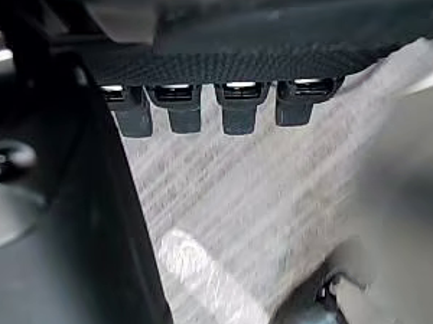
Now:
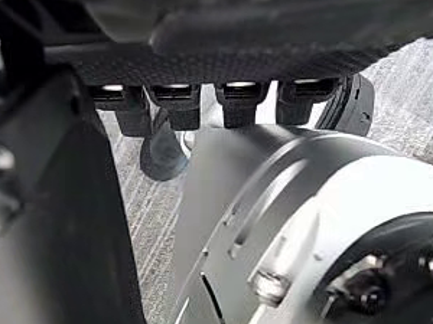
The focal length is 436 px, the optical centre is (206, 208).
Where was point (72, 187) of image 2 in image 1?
on the gripper
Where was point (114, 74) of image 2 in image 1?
on the gripper
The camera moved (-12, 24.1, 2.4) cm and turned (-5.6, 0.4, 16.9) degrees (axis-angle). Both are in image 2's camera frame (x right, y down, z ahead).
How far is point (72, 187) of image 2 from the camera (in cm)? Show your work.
Match in image 1: it moves with the camera, so can't triangulate
Depth: about 6.0 cm
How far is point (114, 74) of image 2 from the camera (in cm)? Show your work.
Match in image 1: it moves with the camera, so can't triangulate
Depth: about 9.2 cm
